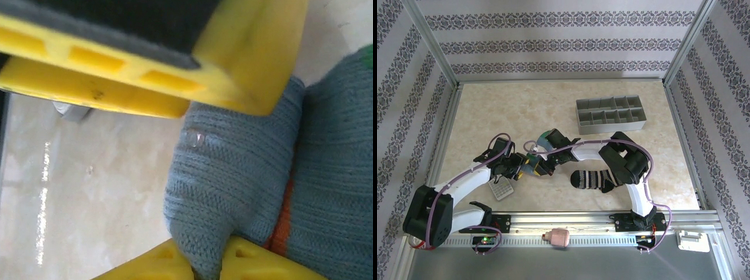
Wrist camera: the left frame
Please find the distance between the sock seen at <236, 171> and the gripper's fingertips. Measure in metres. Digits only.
0.031

